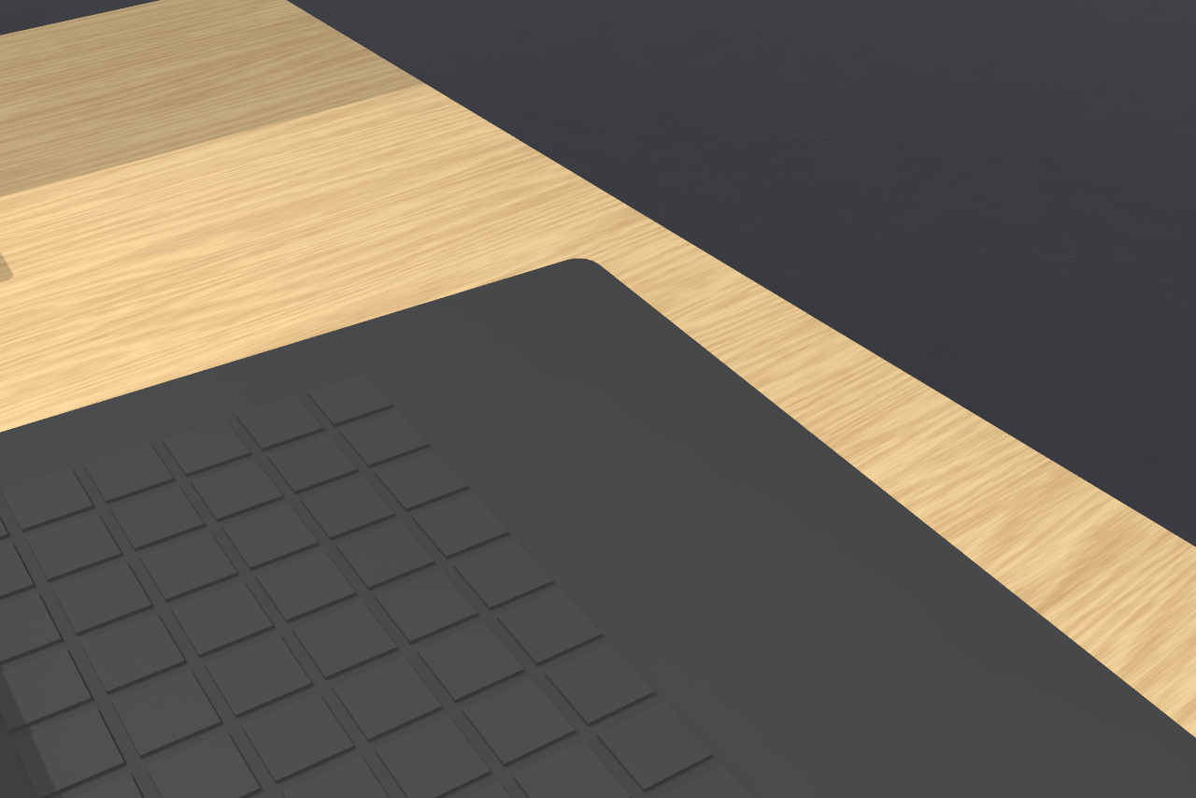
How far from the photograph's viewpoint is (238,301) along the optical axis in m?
0.43

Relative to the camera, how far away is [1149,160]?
193.9 centimetres

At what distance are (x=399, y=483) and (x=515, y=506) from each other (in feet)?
0.09

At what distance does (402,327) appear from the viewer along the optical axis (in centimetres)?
40.1

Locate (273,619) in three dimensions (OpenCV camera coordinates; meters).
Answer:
(-0.068, 0.046, 0.308)

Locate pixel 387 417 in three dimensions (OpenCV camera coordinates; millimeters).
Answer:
(-52, 5, 366)

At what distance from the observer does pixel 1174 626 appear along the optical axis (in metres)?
0.34

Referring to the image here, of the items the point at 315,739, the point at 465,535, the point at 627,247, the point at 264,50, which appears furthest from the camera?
the point at 264,50

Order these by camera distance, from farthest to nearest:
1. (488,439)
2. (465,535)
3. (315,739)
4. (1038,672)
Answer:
(488,439) > (465,535) > (1038,672) > (315,739)

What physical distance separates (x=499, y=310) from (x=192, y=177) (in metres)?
0.15

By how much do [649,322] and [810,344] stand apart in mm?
52

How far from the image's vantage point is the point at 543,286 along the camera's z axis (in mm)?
421

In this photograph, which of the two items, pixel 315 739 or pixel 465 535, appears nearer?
pixel 315 739

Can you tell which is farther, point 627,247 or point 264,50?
point 264,50

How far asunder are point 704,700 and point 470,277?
0.20 metres

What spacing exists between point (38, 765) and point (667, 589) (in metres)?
0.13

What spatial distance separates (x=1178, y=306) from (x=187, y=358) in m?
1.45

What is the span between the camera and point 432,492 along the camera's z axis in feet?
1.12

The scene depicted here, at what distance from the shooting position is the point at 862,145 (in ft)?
6.38

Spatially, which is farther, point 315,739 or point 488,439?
point 488,439

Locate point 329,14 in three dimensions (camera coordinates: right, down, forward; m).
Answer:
(-0.412, -0.590, 2.255)

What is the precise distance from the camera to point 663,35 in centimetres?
223.4

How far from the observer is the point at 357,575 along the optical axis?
32.0 cm
